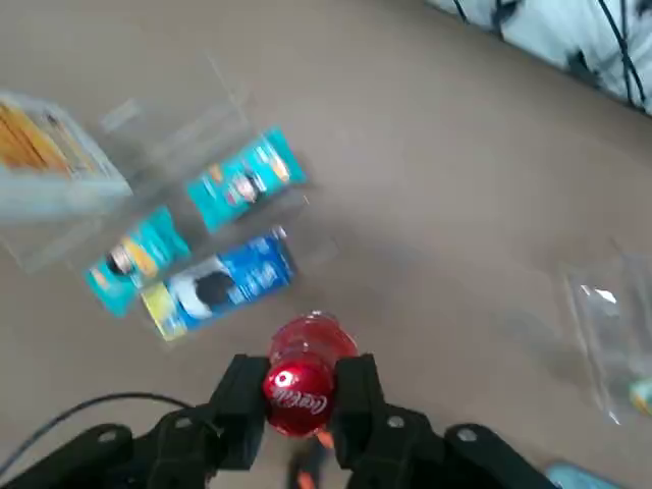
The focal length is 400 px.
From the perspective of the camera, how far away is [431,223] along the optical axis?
21.22 inches

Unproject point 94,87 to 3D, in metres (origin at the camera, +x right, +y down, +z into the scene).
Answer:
(-0.317, -0.218, 0.527)

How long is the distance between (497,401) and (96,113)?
0.701m

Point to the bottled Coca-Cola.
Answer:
(311, 341)

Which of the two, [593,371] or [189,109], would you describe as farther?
[593,371]

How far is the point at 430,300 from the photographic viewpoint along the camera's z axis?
1.827 feet

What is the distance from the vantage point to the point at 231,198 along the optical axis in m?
0.416

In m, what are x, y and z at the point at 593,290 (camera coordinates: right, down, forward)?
(0.369, 0.059, 0.546)

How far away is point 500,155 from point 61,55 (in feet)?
1.967

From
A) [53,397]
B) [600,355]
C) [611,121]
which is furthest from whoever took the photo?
[53,397]

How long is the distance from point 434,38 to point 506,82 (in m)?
0.109

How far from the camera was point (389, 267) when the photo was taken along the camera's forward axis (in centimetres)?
55.1

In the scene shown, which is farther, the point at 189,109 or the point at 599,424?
the point at 599,424

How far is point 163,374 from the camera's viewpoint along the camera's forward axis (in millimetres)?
592

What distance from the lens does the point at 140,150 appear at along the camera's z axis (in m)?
0.538

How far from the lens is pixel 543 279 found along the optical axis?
0.546 metres

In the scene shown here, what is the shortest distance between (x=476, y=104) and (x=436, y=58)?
78 mm

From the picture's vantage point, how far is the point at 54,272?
0.573 meters
